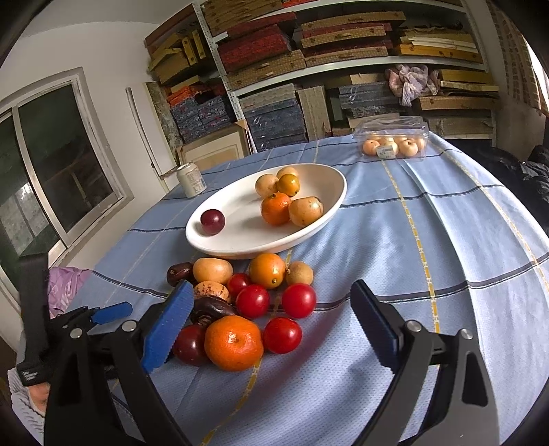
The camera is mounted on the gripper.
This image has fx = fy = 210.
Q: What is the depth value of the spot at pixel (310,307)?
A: Looks like 167 millimeters.
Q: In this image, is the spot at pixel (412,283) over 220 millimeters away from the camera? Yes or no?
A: no
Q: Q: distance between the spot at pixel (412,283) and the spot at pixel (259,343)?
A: Best guess: 146 millimeters.
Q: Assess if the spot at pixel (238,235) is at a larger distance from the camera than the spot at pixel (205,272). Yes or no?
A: yes
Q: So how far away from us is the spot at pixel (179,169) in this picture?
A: 533 millimeters or so.
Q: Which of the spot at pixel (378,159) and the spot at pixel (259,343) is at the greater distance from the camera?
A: The farther one is the spot at pixel (378,159).
